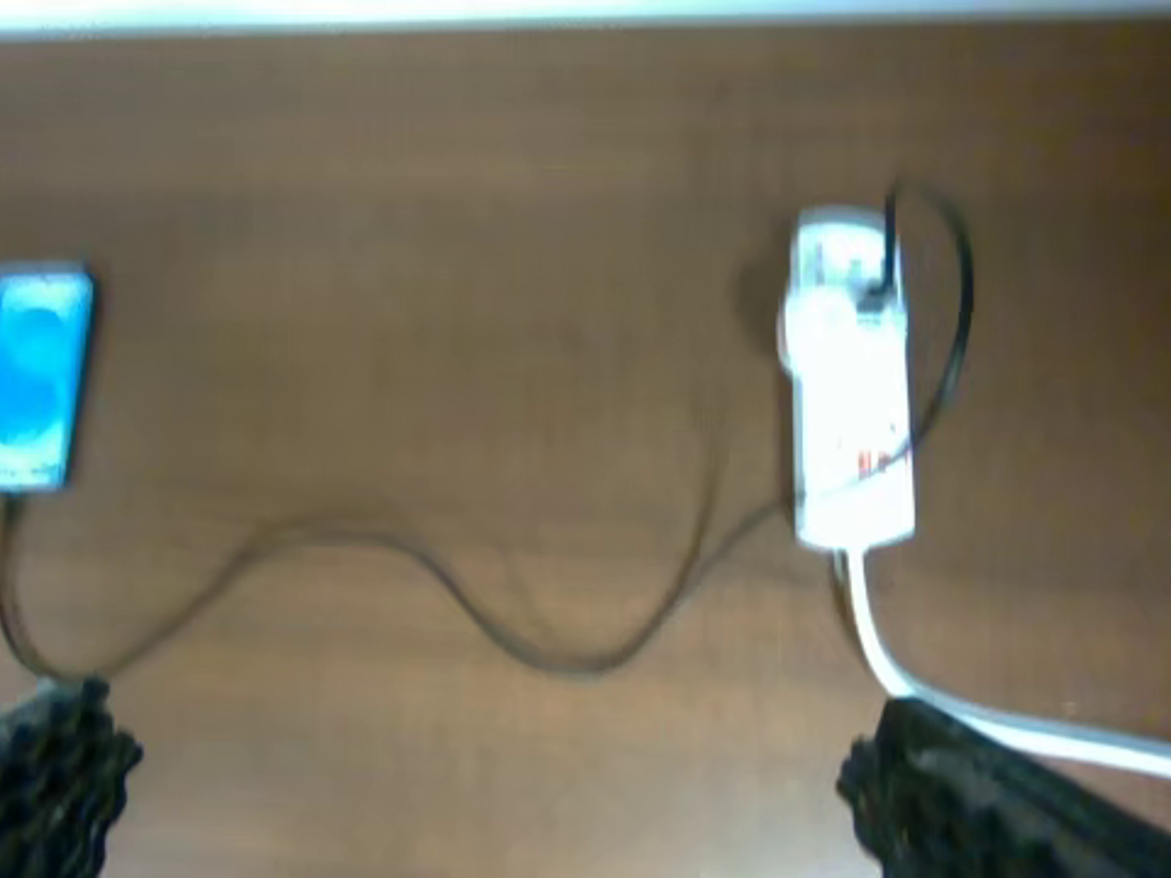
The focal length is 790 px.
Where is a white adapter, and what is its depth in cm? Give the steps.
Pixel: (842, 308)
Endpoints: (793, 380), (905, 376)
Size in the image = sqrt((905 - 793)^2 + (380 - 376)^2) = 112 px
Real size ≈ 6.6 cm
Distance from the camera = focal length * real size / size in the image = 790 * 6.6 / 112 = 46.6 cm
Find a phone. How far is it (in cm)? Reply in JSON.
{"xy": [42, 293], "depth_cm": 56.8}
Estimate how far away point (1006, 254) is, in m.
0.528
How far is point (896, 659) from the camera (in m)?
0.460
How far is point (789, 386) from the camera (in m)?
0.513
